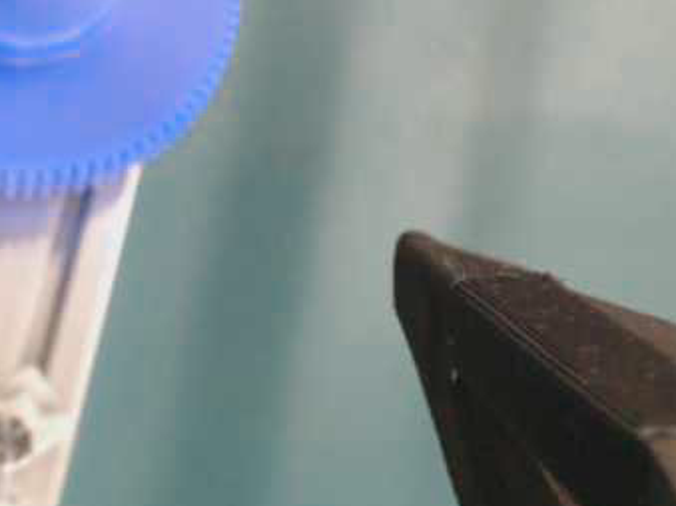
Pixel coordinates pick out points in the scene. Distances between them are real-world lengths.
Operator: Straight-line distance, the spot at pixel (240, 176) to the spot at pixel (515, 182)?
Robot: 8.9 cm.
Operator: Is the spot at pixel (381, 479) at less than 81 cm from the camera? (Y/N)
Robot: Y.
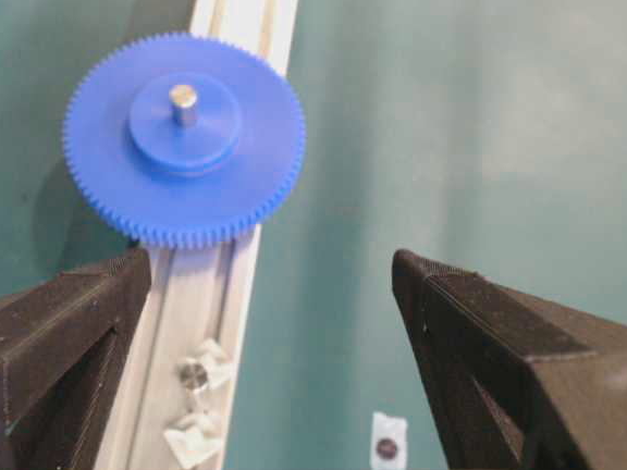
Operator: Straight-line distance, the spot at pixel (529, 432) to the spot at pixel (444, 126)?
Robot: 36.6 cm.
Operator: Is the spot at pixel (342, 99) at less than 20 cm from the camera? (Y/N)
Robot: N.
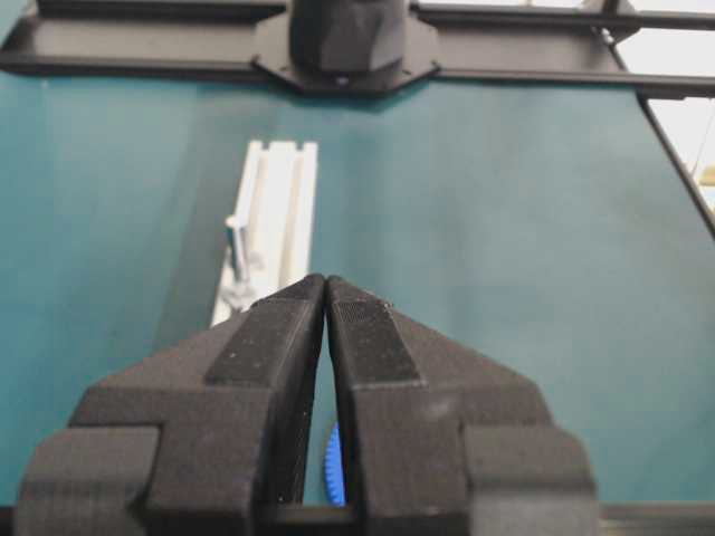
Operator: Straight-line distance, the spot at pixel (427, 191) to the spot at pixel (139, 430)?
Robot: 50.0 cm.
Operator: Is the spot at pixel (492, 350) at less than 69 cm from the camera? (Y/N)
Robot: Y.
